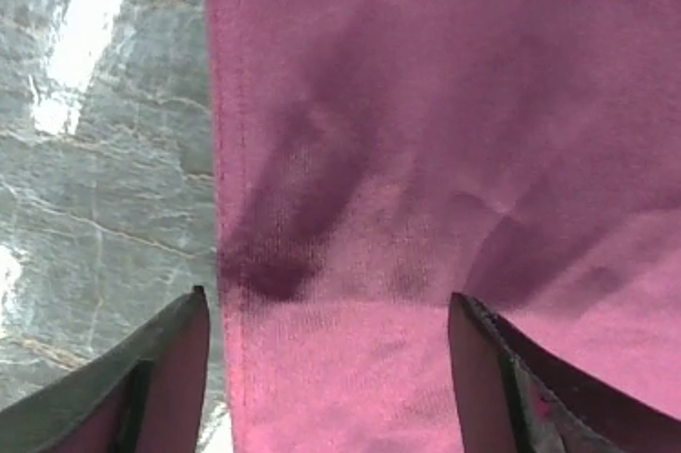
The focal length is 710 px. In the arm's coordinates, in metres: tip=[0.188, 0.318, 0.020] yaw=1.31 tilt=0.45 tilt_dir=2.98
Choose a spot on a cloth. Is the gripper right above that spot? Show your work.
Cloth: at (569, 40)
Where the gripper would land: (330, 283)
Offset right in the picture ≈ 0.045 m
Offset up in the picture ≈ 0.055 m
Picture right, in the arm's axes = (cos(yaw), sin(yaw)) = (cos(1.31), sin(1.31)) = (0.258, 0.966)
Picture up, in the arm's axes = (-sin(yaw), cos(yaw)) = (-0.966, 0.258)
Move = offset right × picture right + offset up × picture up = 0.045 × (0.258, 0.966) + 0.055 × (-0.966, 0.258) = (-0.042, 0.058) m
Target = tip + move = (0.188, 0.318) + (-0.042, 0.058) = (0.146, 0.376) m
Length of the move = √((-0.042)² + 0.058²) = 0.072 m
Lined up (within 0.02 m)? 0.072 ≥ 0.02, so no
